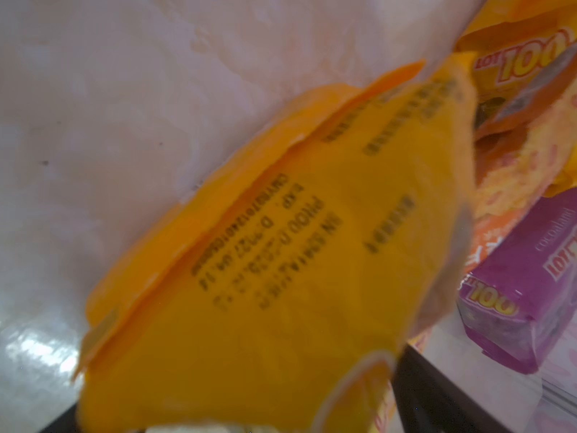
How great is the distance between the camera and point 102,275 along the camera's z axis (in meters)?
0.09

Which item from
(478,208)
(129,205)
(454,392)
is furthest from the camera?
(478,208)

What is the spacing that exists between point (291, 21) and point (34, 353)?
17.0cm

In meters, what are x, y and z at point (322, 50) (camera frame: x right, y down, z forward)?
(0.017, -0.080, 0.126)

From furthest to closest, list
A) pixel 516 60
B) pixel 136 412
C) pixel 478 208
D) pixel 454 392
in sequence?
pixel 516 60 → pixel 478 208 → pixel 454 392 → pixel 136 412

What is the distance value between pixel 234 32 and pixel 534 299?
0.26 metres

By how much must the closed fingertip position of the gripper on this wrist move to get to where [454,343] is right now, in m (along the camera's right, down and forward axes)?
(0.195, 0.084, 0.196)

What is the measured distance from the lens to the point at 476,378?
35.3cm

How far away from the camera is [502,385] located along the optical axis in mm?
428

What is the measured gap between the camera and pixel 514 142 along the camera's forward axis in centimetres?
11.6

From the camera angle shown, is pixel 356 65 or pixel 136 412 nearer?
pixel 136 412

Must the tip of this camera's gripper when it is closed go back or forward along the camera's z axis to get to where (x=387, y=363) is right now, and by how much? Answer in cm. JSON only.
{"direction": "back", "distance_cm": 3.7}

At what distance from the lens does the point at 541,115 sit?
0.382ft

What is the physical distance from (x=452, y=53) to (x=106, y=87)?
0.706ft

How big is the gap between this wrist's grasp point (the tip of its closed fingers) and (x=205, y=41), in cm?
12.1

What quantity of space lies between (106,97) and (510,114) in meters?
0.17

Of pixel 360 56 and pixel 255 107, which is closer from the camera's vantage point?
pixel 255 107

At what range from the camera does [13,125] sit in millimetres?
72

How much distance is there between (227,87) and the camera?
105 mm

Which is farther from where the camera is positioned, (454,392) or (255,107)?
(255,107)

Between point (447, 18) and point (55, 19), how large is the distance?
0.21 m

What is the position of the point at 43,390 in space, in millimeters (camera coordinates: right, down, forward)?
(-99, 66, 90)

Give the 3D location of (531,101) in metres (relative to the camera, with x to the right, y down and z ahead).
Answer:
(0.110, -0.049, 0.119)

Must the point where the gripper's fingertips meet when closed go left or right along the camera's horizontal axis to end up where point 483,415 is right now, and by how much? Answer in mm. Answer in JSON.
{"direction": "right", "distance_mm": 55}

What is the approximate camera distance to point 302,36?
0.389ft

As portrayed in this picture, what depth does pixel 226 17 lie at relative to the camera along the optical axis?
3.89 inches

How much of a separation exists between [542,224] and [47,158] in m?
0.31
